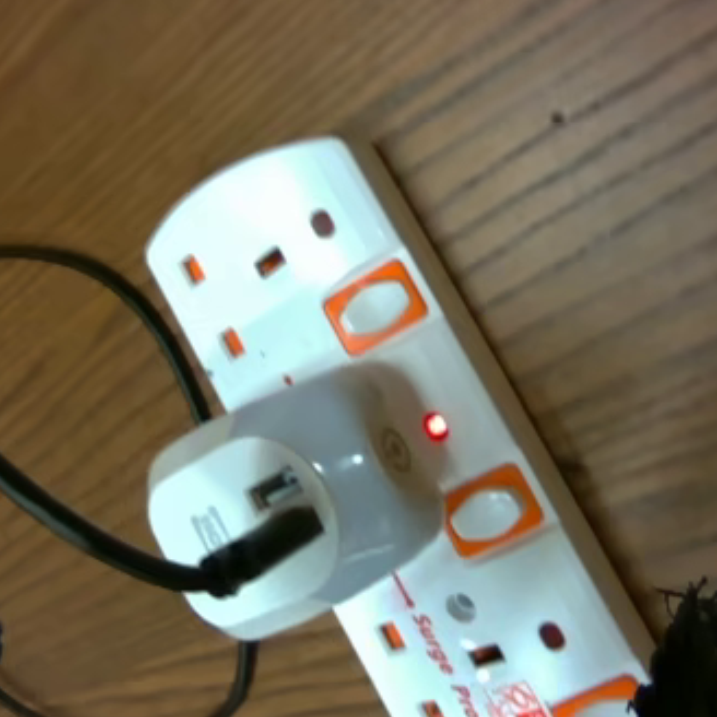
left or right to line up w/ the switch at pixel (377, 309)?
right

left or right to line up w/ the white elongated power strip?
right

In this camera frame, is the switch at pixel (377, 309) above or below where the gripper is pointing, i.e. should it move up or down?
up

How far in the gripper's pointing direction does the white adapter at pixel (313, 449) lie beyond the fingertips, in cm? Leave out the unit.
5.1

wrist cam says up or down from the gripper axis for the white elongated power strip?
down

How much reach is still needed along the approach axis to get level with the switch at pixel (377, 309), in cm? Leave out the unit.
8.7

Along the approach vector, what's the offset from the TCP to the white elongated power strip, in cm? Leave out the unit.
5.4

